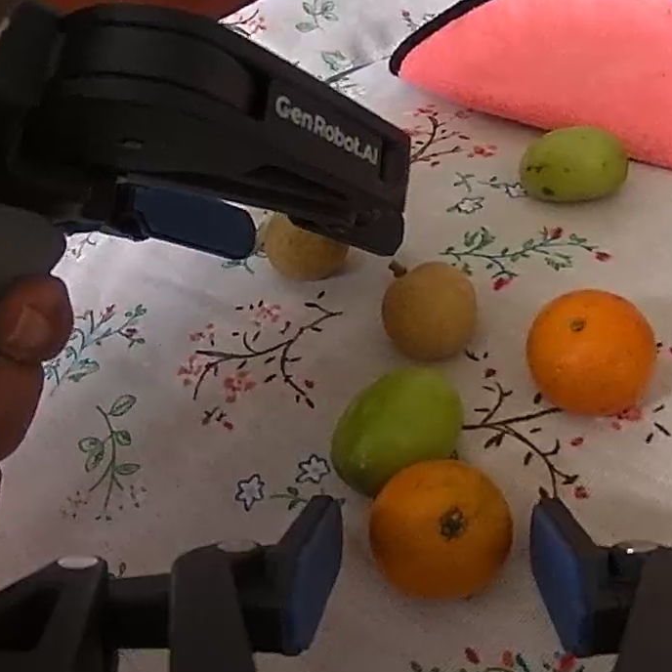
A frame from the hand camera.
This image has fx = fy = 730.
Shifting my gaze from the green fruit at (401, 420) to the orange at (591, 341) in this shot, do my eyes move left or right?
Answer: right
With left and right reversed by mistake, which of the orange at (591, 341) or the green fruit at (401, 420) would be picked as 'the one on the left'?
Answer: the orange
